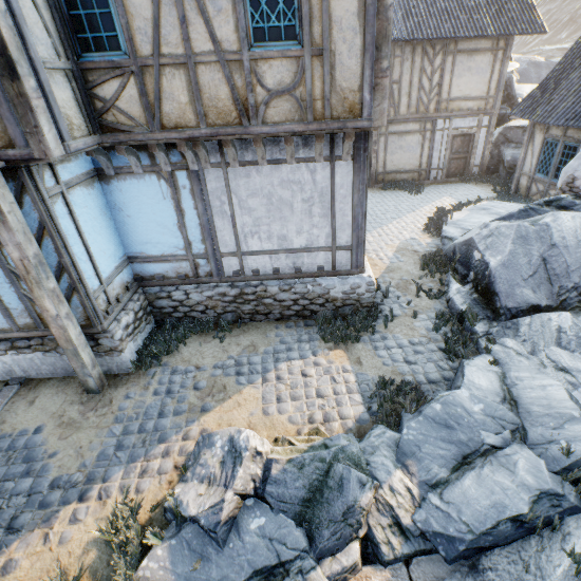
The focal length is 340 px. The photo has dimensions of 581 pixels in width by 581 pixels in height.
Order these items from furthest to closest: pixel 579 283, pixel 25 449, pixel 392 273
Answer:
pixel 392 273, pixel 579 283, pixel 25 449

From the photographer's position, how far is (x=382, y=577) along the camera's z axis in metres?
3.70

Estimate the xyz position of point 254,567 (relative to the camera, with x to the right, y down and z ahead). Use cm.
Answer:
(-38, 297, 369)

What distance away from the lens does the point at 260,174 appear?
20.6 ft

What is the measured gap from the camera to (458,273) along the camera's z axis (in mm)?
8620

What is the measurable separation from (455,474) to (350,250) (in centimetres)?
434

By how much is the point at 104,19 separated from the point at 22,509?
6686 millimetres

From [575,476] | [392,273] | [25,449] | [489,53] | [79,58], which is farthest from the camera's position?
[489,53]

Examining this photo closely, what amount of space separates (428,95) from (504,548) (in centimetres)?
1605

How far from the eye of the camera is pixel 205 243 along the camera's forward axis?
23.2 feet

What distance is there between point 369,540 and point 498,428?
2419 mm

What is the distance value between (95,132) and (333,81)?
3.71 metres

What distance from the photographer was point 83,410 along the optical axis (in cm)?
611

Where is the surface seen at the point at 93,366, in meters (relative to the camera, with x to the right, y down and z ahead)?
(-3.47, 1.33, 6.22)

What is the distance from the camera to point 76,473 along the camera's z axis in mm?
5119

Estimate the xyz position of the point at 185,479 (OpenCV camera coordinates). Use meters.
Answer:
(-1.39, 2.51, 4.64)

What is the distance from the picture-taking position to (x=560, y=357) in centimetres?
575

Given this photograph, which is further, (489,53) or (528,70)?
(528,70)

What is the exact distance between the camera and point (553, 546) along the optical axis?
11.9ft

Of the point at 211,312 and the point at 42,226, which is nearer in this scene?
the point at 42,226

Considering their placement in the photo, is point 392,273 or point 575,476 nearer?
point 575,476

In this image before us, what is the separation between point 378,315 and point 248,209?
12.2 ft

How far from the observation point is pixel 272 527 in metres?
3.95
